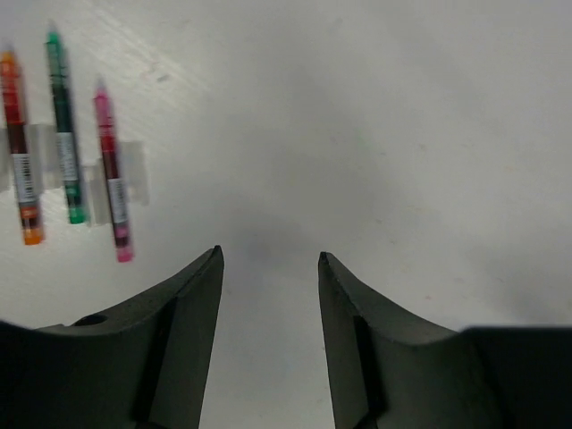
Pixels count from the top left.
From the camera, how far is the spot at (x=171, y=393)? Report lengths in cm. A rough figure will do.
I'd estimate 8 centimeters.
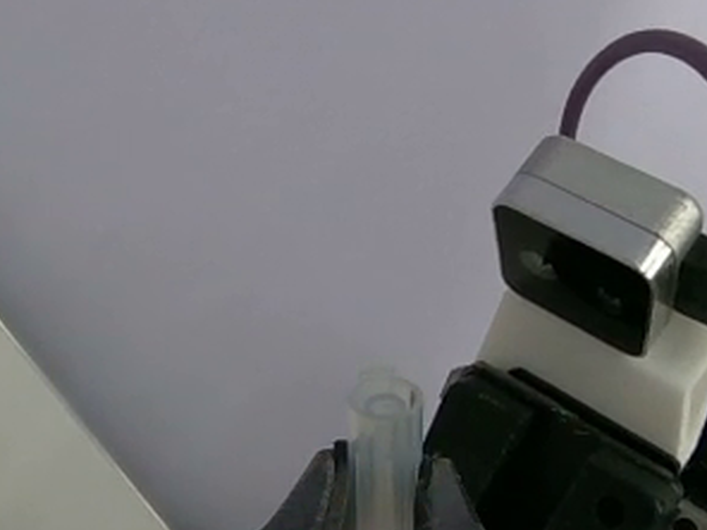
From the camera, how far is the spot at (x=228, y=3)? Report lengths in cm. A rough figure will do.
I'd estimate 77 centimeters.
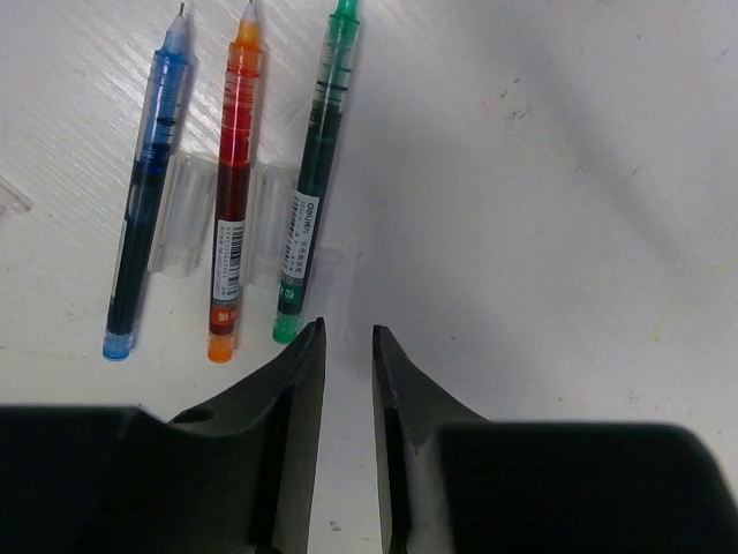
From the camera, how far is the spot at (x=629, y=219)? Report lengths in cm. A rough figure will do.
I'd estimate 17 centimeters.
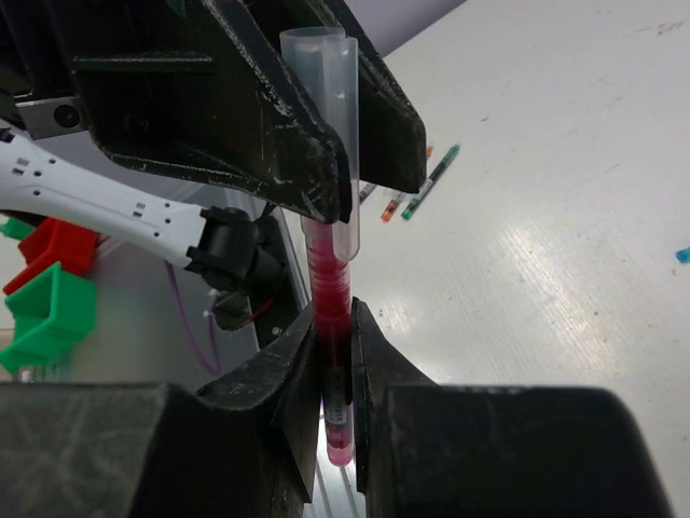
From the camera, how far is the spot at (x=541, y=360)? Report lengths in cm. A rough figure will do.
I'd estimate 40 centimeters.
